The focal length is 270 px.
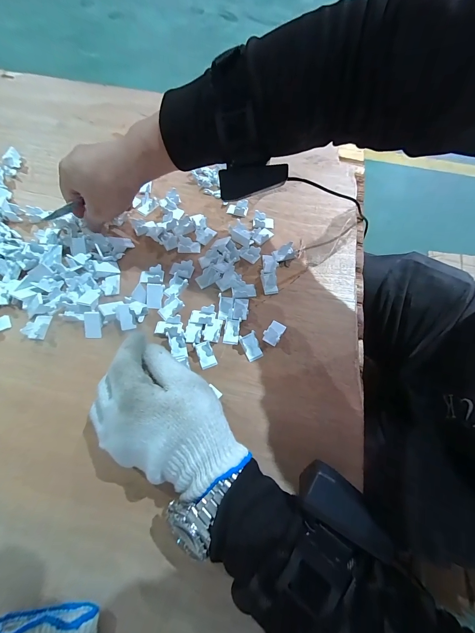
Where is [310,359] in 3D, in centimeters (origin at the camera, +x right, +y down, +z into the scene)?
(8.4, 4.9, 31.0)

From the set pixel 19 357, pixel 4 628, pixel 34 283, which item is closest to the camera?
pixel 4 628

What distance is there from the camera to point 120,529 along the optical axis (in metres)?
0.234

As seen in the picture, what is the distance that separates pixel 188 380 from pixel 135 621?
0.611 feet

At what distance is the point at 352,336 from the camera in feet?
1.059

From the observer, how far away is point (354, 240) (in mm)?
389

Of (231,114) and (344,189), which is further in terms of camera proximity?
(344,189)

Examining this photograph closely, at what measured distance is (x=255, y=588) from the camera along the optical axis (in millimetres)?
176

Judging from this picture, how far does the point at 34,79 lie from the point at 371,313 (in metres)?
0.784

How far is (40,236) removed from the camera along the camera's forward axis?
1.188ft

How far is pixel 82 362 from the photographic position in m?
0.299

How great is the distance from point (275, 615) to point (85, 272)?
0.372 metres

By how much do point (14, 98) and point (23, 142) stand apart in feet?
0.492

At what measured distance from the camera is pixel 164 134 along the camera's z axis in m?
0.253

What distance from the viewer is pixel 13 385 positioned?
0.938 feet

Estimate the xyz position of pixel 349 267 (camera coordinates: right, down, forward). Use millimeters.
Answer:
(153, -67, 368)

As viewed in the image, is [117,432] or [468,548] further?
[468,548]

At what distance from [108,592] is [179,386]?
0.571 ft

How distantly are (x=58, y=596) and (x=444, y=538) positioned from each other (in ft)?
1.303

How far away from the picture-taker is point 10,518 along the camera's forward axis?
0.236 metres

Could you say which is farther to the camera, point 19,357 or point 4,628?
point 19,357

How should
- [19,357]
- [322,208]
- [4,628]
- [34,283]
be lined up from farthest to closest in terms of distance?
[322,208] → [34,283] → [19,357] → [4,628]

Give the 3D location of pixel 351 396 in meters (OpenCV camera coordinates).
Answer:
(0.123, 0.087, 0.292)
